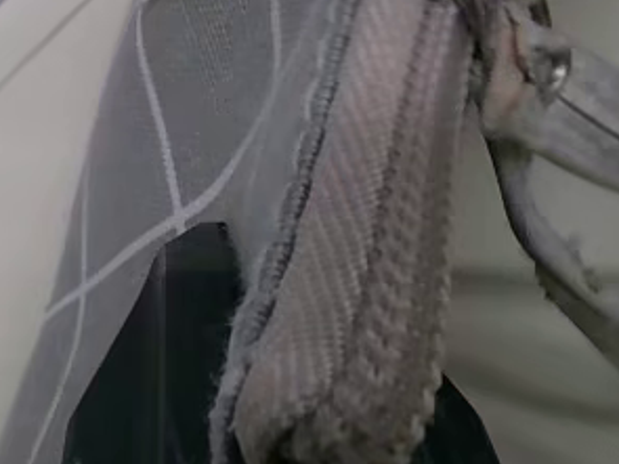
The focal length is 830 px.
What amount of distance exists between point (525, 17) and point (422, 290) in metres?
0.025

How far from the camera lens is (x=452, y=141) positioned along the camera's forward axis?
2.57 inches

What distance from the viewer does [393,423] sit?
0.190ft

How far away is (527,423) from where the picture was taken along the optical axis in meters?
0.118

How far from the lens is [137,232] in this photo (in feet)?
0.399

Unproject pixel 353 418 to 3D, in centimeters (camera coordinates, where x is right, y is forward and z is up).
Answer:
(0.3, 5.7, -1.2)

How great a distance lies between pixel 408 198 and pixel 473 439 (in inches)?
0.80

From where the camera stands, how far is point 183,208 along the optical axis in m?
0.110

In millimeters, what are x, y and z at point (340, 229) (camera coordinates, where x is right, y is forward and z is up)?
(2, 61, 0)

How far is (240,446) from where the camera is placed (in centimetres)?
6.0

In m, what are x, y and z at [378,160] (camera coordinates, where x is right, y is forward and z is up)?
(0.005, 0.062, 0.005)

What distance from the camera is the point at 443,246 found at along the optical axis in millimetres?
63

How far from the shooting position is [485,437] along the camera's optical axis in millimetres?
69

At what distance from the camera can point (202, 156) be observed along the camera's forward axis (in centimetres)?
11.0
